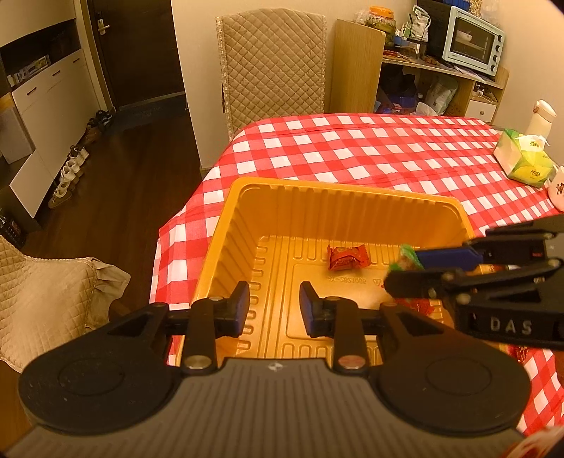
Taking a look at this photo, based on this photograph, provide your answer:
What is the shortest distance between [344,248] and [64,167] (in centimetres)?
216.1

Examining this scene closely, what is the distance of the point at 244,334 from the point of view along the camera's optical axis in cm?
23.1

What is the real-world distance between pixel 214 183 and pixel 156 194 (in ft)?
4.103

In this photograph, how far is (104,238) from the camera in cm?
124.2

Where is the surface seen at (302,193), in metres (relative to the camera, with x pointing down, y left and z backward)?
(-0.031, -0.029, -0.277)

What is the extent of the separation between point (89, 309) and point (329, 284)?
2.422 ft

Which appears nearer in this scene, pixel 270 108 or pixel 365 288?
pixel 365 288

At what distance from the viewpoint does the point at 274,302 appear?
255 mm

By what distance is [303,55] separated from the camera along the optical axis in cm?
89.5

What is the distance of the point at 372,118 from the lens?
51.3 centimetres

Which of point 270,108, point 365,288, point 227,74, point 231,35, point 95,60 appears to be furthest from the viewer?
point 95,60

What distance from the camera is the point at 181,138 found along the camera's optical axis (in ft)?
6.099

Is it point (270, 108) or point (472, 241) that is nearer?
point (472, 241)

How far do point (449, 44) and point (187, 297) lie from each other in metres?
1.352

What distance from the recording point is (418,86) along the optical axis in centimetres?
117.8

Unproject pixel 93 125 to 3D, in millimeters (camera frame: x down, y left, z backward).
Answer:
(-932, 1755, -1967)

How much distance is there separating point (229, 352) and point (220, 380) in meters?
0.175

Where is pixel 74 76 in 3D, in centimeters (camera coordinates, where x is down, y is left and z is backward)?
(-133.8, 184.2, -159.7)

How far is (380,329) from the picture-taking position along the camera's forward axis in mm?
88

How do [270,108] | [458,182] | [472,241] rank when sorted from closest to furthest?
[472,241]
[458,182]
[270,108]

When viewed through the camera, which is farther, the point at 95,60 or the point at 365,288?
the point at 95,60

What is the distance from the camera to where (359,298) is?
10.02 inches

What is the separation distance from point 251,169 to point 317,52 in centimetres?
80.9
